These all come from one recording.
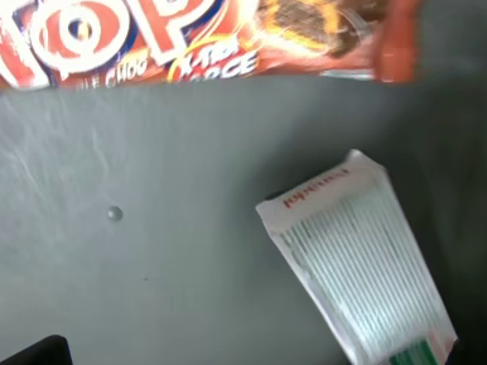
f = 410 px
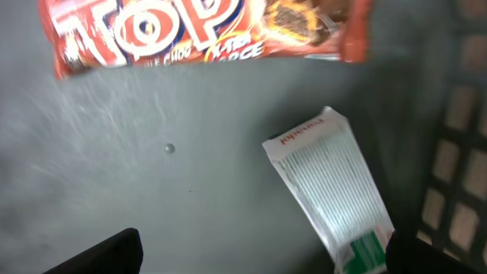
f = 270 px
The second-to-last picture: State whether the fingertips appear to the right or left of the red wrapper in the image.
Right
